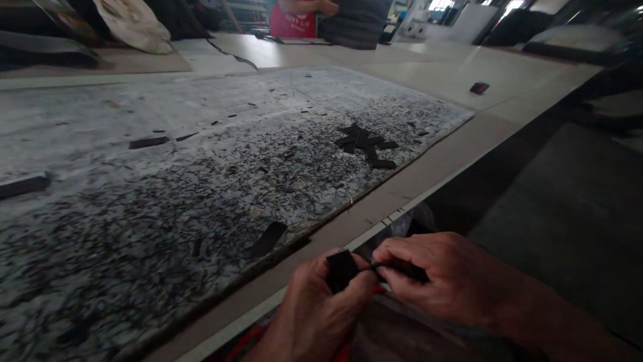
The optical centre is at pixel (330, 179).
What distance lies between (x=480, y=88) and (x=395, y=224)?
3.276ft

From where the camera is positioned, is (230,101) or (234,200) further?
(230,101)

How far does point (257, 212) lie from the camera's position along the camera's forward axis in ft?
0.689

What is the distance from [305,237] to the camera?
20.2 centimetres

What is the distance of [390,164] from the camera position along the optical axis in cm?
30.5

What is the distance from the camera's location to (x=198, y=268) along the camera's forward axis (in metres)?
0.164

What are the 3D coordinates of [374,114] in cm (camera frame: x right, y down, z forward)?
(11.9, -23.4, 42.9)

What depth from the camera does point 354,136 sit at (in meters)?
0.336

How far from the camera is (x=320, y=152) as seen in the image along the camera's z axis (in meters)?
0.301

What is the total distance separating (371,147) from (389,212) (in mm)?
178

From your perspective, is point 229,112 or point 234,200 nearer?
point 234,200

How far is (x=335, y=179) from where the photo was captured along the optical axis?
26.4 centimetres

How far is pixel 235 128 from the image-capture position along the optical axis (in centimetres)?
31.6

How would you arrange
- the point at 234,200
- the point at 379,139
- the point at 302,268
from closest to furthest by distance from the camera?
the point at 302,268 → the point at 234,200 → the point at 379,139

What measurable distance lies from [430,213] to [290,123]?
1142mm

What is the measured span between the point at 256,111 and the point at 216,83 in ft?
0.738

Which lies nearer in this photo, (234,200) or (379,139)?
(234,200)

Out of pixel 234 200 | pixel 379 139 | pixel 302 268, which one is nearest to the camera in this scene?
pixel 302 268

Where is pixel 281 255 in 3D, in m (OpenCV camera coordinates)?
(-0.059, 0.120, 0.186)

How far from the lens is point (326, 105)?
0.426 m

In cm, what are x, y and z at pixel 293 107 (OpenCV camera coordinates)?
(-9.7, -24.3, 40.0)

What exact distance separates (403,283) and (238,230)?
18.6 centimetres

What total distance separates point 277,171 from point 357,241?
7.24 inches
